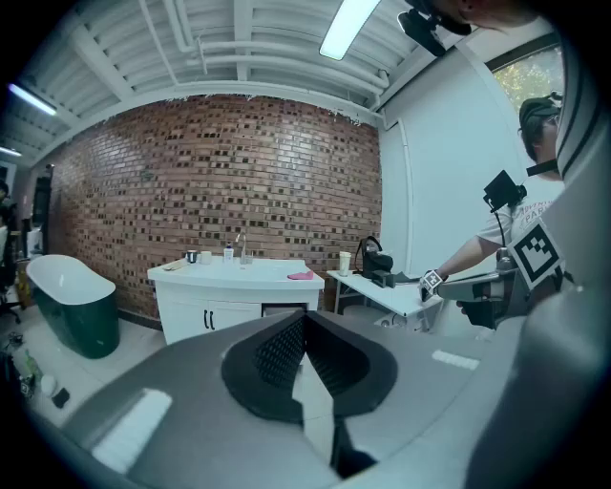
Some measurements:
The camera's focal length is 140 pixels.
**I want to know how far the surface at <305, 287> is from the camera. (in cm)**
approx. 78 cm

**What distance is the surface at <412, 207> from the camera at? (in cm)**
approx. 113 cm

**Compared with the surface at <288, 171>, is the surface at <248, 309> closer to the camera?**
yes

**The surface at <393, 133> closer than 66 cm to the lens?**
no

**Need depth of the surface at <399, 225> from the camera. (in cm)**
approx. 129 cm

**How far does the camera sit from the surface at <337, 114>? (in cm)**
approx. 133 cm

